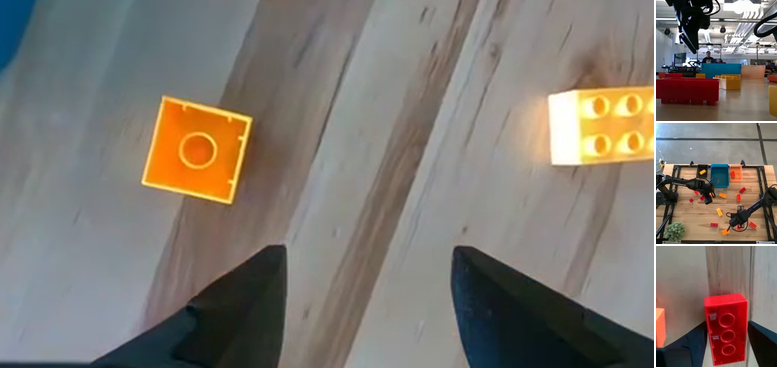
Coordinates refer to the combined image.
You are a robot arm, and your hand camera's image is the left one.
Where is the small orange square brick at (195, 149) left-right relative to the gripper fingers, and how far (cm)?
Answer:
From here, 6.0 centimeters to the left.
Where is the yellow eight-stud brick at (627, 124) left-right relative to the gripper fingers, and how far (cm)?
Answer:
From here, 11.7 centimeters to the right.
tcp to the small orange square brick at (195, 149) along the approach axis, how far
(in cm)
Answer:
Looks like 7.3 centimeters.
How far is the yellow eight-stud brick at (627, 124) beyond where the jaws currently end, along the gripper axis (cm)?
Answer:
Around 10.9 centimeters to go.
